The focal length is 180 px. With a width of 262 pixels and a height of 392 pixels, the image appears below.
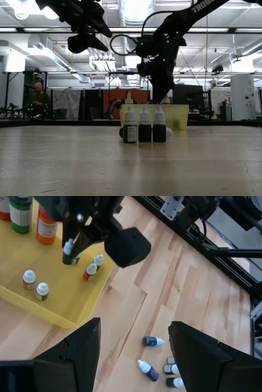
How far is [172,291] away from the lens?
1.544 feet

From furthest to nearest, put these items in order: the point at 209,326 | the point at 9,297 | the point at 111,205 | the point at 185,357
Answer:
the point at 209,326, the point at 9,297, the point at 111,205, the point at 185,357

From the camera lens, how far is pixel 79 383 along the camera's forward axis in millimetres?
64

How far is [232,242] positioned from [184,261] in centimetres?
249.8

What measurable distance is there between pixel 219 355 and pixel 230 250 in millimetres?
605

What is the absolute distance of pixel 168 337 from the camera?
1.326 ft

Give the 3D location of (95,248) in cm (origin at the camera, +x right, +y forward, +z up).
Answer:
(-8.2, 40.1, 10.3)

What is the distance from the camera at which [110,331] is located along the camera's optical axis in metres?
0.341

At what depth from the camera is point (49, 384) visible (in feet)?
0.136

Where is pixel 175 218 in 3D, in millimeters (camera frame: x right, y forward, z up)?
(141, 572, 243)

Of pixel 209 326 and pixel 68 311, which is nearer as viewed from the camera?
pixel 68 311

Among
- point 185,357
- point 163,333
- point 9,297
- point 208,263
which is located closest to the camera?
point 185,357

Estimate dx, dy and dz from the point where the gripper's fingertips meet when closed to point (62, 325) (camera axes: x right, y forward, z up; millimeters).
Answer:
(-112, 163, -29)

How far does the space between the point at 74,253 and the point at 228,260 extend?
571mm

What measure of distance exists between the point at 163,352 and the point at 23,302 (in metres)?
0.286

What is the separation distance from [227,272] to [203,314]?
0.234 m

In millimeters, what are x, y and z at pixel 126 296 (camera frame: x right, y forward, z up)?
(-11, 392, -5)

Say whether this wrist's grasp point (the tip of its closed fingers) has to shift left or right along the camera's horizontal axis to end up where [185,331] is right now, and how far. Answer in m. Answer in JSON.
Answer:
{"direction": "right", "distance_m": 0.023}

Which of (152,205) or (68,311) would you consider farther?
(152,205)

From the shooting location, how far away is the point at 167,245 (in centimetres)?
53.9

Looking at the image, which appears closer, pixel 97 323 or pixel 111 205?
pixel 97 323

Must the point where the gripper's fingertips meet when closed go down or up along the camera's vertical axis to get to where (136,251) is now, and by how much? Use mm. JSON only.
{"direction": "up", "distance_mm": 70}

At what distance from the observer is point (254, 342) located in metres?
0.551

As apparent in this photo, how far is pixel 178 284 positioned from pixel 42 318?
1.155 feet

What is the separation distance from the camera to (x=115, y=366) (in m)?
0.319

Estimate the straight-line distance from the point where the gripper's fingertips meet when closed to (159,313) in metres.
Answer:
0.315

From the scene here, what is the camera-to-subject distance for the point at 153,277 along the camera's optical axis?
1.503 feet
